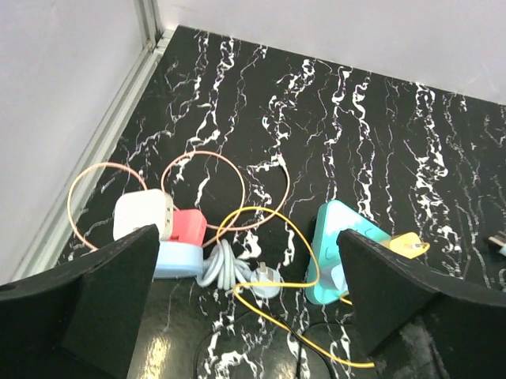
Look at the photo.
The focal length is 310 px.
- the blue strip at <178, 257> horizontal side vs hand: Left.
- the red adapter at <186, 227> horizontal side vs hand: Left.
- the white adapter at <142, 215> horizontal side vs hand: Left.
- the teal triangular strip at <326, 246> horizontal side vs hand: Right.
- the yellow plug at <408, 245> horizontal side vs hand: Right.
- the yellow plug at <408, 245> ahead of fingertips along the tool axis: 10.6 cm.
